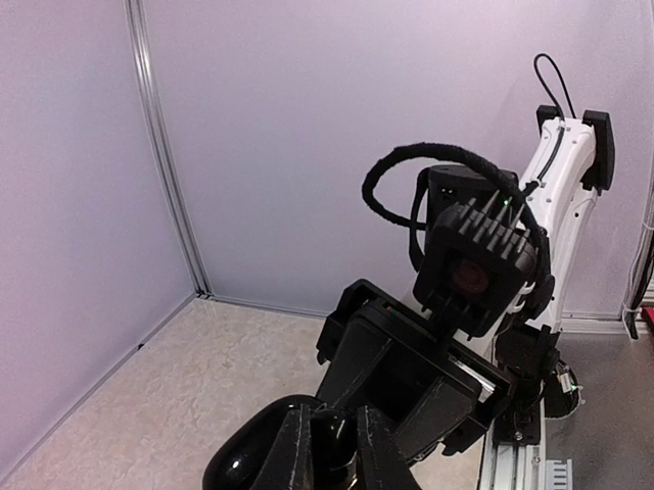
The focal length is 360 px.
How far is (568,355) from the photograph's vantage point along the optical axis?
0.514m

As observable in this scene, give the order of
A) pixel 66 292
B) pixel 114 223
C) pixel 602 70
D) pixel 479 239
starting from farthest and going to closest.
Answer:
pixel 114 223, pixel 66 292, pixel 602 70, pixel 479 239

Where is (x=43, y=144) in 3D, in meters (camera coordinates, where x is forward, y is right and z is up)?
(0.511, -0.533, 0.190)

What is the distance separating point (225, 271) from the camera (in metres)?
0.902

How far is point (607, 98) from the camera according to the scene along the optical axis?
41.7cm

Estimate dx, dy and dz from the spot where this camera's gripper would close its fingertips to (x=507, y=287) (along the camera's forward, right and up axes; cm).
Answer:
(0.9, 5.5, 3.8)

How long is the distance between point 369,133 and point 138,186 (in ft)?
1.736

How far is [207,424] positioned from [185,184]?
0.555 meters

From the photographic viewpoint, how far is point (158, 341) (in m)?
0.731

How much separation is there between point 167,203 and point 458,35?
0.738 metres

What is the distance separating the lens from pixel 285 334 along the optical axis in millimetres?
710

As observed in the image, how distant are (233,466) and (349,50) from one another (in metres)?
0.608

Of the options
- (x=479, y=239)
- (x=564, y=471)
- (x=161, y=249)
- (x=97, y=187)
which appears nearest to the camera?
(x=479, y=239)

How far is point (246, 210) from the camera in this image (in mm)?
786

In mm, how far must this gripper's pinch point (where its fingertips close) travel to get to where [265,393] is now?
530

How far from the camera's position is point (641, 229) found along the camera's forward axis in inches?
18.72

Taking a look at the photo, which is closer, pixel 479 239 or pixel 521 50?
pixel 479 239

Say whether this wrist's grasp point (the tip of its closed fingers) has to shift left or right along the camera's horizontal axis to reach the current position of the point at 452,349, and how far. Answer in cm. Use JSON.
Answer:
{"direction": "right", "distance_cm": 5.8}

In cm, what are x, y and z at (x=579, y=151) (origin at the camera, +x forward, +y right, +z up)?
(30.0, 25.9, 9.7)

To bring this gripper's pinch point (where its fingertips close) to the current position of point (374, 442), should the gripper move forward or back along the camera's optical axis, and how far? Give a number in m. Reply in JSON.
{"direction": "back", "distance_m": 0.022}

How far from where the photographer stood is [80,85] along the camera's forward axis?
563 millimetres

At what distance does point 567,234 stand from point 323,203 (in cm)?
45.3

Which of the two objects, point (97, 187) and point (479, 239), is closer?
point (479, 239)

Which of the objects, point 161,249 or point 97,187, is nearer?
point 97,187

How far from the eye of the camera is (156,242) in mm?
809

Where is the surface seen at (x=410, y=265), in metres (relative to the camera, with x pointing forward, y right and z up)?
(0.696, 0.161, -0.040)

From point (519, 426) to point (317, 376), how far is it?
1.120ft
